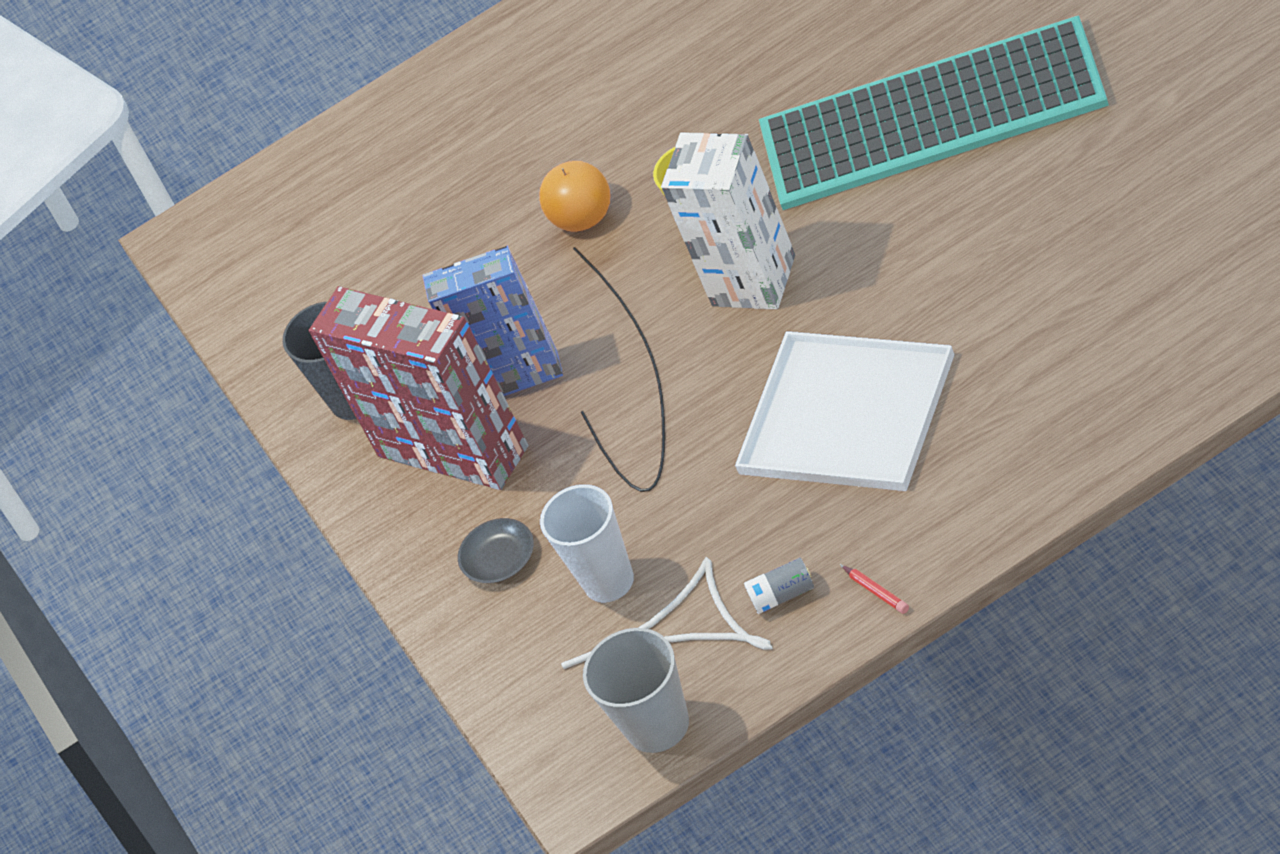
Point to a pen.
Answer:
(876, 589)

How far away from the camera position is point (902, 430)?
13.550 ft

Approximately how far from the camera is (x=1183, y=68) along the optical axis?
4.326 metres

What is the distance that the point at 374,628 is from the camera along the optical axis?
5.125m

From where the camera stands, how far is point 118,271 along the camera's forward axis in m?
5.643

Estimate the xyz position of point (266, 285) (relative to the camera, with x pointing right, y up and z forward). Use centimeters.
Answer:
(-40.7, 15.4, 451.3)

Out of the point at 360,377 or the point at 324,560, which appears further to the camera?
the point at 324,560

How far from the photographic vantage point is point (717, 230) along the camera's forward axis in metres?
4.198

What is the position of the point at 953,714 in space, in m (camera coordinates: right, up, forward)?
(0.363, -0.333, 4.798)

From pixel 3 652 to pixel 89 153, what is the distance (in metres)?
1.661

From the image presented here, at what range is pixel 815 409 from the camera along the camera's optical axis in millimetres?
4179

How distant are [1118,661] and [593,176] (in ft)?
2.934

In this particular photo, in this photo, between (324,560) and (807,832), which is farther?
(324,560)

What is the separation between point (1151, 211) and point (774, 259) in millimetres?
388

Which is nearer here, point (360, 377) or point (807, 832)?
point (360, 377)

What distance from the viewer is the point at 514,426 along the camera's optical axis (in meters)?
4.230

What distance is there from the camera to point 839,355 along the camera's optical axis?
421.4cm

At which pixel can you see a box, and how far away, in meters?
(728,220), 4.179 meters

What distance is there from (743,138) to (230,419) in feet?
4.667
